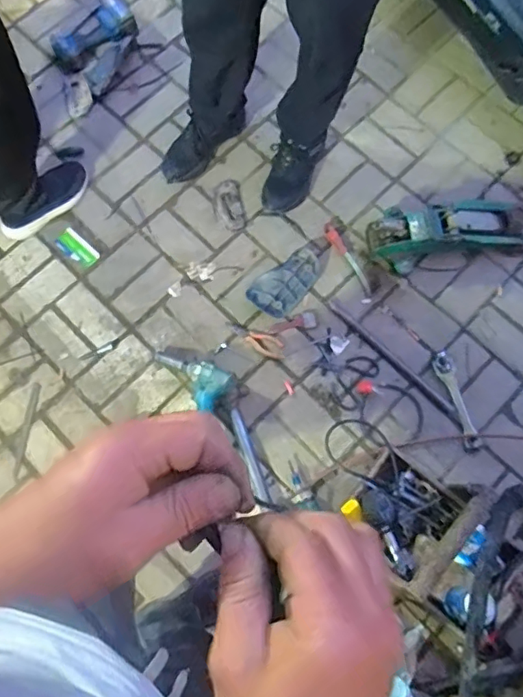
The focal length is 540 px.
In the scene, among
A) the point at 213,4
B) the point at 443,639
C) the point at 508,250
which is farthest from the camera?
the point at 508,250

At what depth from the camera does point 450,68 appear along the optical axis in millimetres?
1496

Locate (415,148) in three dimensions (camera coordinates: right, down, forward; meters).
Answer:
(0.419, -0.544, 1.456)

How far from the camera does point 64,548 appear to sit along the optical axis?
8.74 inches

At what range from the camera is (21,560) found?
0.223 meters

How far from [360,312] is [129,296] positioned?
0.581 meters

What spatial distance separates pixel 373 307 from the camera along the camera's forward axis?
1338mm

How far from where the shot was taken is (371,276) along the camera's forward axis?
1354 mm

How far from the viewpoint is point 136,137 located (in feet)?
4.862

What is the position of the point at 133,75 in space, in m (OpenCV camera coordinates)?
(-0.366, -0.783, 1.537)

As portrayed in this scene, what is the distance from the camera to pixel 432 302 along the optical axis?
4.412 feet

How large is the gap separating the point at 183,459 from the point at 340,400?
1058 mm

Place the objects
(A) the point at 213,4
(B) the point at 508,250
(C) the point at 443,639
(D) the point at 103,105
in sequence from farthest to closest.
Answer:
(D) the point at 103,105 → (B) the point at 508,250 → (C) the point at 443,639 → (A) the point at 213,4

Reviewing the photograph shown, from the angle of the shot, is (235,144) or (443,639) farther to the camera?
(235,144)

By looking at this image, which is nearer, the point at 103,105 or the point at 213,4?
the point at 213,4

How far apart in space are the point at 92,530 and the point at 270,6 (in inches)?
67.04

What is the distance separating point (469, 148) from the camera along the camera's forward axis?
4.734 feet

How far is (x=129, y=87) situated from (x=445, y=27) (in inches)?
37.23

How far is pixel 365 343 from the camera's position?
131.5 cm

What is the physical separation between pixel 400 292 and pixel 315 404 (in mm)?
361

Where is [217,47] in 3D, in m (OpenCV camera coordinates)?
(-0.091, -0.622, 1.107)

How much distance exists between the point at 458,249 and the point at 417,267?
0.390 feet

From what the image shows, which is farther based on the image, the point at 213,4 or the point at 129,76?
the point at 129,76
